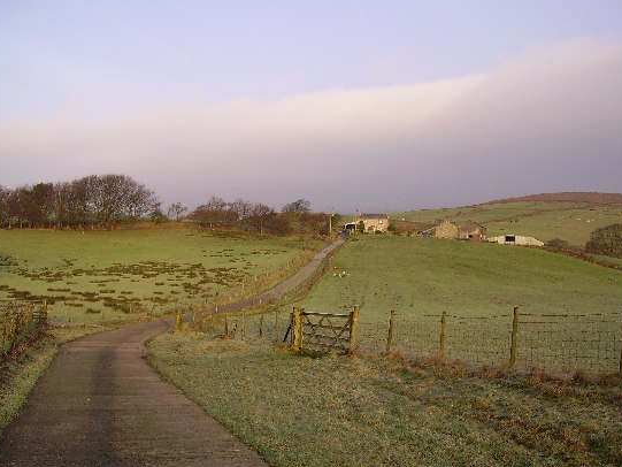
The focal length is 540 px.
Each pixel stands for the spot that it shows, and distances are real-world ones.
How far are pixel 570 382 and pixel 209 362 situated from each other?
12.7m

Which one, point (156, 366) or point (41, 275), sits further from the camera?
point (41, 275)

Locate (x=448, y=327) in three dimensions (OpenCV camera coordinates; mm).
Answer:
(7423, 5055, 28739)

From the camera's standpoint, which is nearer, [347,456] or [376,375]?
[347,456]

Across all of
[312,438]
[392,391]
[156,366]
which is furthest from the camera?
[156,366]

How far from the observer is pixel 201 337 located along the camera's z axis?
88.1 feet

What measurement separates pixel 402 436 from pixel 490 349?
12.2 metres

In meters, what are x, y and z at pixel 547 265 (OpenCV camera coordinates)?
(33.57, 4.52, 75.66)

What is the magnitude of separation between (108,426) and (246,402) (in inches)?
123

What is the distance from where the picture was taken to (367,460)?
8392 millimetres

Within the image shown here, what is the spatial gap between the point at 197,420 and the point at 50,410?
347 cm

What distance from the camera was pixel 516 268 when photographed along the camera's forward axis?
73.0m

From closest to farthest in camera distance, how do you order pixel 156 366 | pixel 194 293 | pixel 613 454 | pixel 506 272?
pixel 613 454 < pixel 156 366 < pixel 194 293 < pixel 506 272

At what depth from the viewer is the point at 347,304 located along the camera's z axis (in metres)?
42.9

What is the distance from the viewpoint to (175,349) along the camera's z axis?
23771 millimetres

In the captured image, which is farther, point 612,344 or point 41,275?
point 41,275

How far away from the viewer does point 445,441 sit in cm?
901

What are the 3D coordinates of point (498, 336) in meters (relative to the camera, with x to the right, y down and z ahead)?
(8.69, 4.78, 24.70)

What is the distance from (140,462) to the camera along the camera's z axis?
8.42 metres

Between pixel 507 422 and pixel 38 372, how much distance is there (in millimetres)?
14247

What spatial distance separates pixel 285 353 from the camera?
1952 centimetres

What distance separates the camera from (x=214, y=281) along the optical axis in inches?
2447

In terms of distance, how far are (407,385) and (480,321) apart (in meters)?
20.8
